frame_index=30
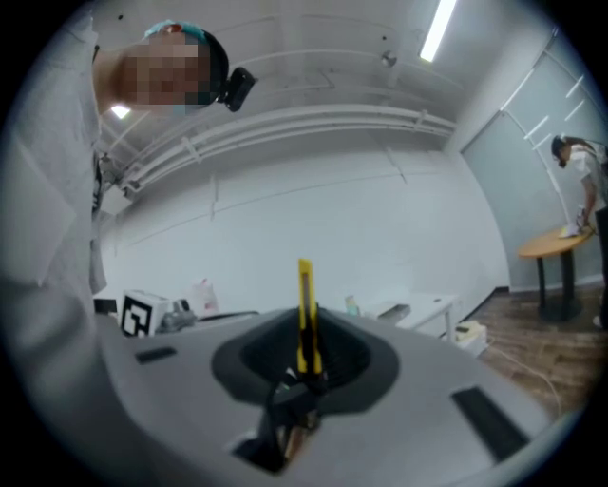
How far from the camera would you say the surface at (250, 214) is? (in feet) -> Roughly 4.9 ft from the viewpoint.
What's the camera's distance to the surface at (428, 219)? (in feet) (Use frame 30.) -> Roughly 4.7 ft from the viewpoint.
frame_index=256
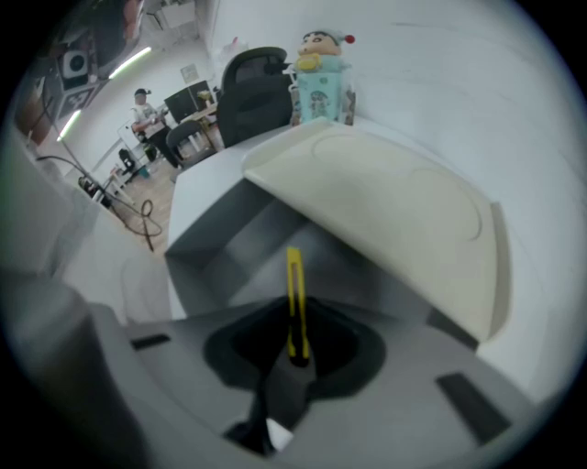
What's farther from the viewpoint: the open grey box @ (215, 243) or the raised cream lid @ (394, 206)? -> That would be the open grey box.
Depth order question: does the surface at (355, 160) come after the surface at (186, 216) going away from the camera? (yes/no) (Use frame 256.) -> no
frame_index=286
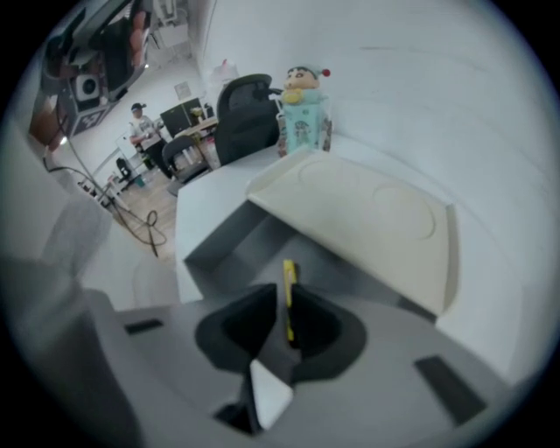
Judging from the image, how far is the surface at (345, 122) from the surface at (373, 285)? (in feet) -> Around 1.8 ft, point to point.
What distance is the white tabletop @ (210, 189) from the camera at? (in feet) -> Looks like 1.0 ft.
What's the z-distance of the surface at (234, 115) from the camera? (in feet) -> It's about 0.9 ft away.
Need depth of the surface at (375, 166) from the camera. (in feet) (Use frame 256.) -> 0.3 ft.
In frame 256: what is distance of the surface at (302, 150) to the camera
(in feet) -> Looks like 0.4 ft.
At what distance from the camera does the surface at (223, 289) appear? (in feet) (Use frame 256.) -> About 0.4 ft.
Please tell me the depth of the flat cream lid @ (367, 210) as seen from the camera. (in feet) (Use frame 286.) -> Looks like 0.4 ft.
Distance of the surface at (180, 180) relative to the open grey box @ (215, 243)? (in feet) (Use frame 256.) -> They're about 0.9 ft apart.
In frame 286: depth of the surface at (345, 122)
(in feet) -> Depth: 1.3 ft.
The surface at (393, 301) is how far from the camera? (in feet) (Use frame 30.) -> Somewhere near 4.1 ft.
